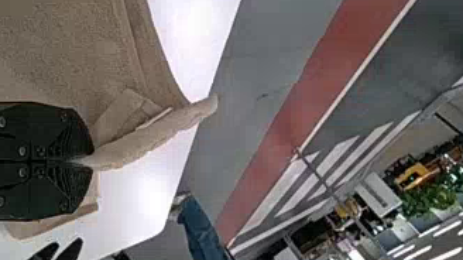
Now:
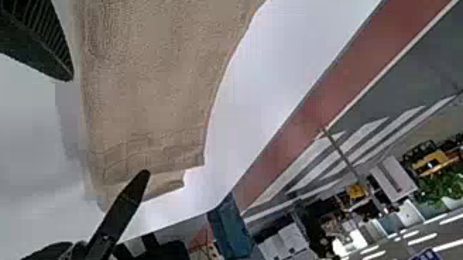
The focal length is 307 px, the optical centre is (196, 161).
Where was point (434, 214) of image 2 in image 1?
[427, 226]
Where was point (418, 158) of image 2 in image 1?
[400, 173]
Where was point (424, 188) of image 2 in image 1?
[410, 201]
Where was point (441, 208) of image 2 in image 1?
[430, 219]
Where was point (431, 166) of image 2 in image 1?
[413, 179]
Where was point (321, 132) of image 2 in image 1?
[295, 154]
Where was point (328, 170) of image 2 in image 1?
[312, 191]
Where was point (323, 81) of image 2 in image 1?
[286, 105]
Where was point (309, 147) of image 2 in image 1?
[288, 169]
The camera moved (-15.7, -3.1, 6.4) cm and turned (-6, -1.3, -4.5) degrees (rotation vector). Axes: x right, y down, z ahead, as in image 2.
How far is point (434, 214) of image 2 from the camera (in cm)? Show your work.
Match in image 1: (427, 226)
Lens distortion: small
Corrected for the turn = (427, 226) rotated by (6, 1.3, 4.5) degrees = (429, 212)
Disparity in x = 429 - 434 = -5 px, too small to triangulate
Estimated depth ≈ 1066.3 cm
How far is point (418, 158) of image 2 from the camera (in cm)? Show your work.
Match in image 1: (400, 173)
Lens distortion: small
Corrected for the turn = (400, 173) rotated by (6, 1.3, 4.5) degrees = (410, 157)
Disparity in x = 410 - 418 = -8 px, too small to triangulate
Estimated depth ≈ 775.6 cm
